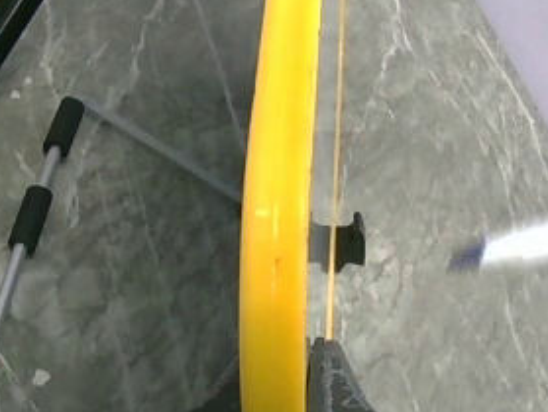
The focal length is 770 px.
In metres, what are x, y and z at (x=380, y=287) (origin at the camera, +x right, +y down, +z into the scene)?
(0.063, 0.048, 0.448)

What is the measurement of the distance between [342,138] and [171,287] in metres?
0.185

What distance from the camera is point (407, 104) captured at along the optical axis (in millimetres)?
561

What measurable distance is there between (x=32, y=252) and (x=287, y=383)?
24.6cm

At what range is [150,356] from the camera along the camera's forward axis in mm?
322

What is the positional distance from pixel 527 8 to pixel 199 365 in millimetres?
569

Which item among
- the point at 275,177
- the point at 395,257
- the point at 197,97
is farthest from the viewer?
the point at 395,257

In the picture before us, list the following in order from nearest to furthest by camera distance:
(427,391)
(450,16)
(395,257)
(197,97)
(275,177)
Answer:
(275,177)
(197,97)
(427,391)
(395,257)
(450,16)

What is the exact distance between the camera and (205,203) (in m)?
0.381

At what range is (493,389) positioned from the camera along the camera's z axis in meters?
0.486

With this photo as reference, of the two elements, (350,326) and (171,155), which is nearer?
(171,155)

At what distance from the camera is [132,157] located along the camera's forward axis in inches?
14.24

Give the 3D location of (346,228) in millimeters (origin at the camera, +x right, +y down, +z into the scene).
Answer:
(42, 13, 444)

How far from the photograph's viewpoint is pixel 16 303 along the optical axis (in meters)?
0.293

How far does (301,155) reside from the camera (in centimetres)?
7.7

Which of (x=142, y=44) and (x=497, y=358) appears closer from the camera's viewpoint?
(x=142, y=44)

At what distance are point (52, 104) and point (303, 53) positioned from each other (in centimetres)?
28.0

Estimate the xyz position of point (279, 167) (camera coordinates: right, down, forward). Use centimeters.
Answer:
(0.1, -0.4, 7.5)

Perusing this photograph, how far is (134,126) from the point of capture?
36.7 cm

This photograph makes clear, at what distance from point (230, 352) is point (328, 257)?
97mm

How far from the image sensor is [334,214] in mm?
447

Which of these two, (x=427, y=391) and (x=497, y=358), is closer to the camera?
(x=427, y=391)

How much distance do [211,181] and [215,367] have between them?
0.312 feet
